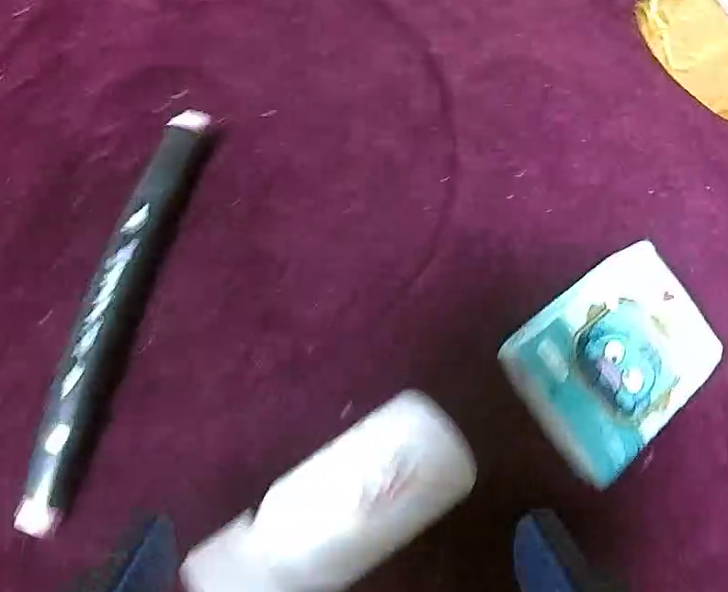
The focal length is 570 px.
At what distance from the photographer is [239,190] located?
19.5 centimetres

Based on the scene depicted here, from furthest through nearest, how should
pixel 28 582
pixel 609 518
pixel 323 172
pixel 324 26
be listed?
pixel 324 26, pixel 323 172, pixel 609 518, pixel 28 582

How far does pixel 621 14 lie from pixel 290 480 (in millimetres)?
300

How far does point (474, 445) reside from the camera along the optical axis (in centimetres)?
17.5

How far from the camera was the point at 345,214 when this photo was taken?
0.649 feet

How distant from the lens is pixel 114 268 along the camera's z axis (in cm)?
16.4

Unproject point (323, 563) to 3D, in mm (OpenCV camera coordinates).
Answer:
(-10, 67, 131)

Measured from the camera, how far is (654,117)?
243mm

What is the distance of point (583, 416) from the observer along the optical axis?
0.16 meters

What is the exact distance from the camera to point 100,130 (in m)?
0.20

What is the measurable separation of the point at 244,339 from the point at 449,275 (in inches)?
2.88

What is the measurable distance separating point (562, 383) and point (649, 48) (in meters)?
0.22

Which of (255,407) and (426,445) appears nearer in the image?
(426,445)

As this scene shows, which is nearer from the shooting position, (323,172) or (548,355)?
(548,355)

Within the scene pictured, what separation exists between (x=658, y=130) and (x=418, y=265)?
150mm

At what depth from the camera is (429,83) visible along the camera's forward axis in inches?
8.88

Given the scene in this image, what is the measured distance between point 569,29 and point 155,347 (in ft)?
0.81

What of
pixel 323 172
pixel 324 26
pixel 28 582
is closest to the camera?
pixel 28 582

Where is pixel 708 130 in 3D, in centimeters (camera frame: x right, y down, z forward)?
(17.9, -9.2, 24.8)

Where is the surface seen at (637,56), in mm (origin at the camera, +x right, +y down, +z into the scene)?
(145, -132, 258)

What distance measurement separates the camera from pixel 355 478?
137 millimetres

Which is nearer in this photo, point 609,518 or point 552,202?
point 609,518

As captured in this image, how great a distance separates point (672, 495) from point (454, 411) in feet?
0.30
